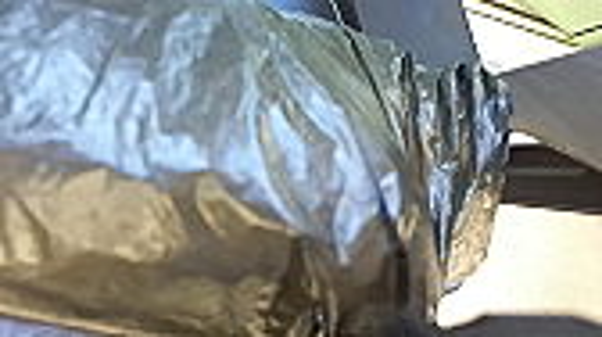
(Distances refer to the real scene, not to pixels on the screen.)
Operator: What's the distance between point (539, 198) and point (55, 238)? Answer in a sentence.
Robot: My estimate is 20 cm.
Operator: Quick check: how far is point (431, 41) from point (16, 245)? Tell me briefly.
Robot: ~57 cm
Operator: Point (73, 299) or point (431, 41), which one's closer? Tell me briefly.
Robot: Should be point (73, 299).
Operator: Find the depth of point (16, 245). Tell me briefly.
Robot: Approximately 10 cm.
Operator: Estimate the camera's range to point (69, 249). Tell me briefly.
Robot: Maybe 11 cm.
Operator: What's nearer the camera in this picture, point (539, 198) or point (55, 238)? Answer in a sentence.
Robot: Pretty sure it's point (55, 238).
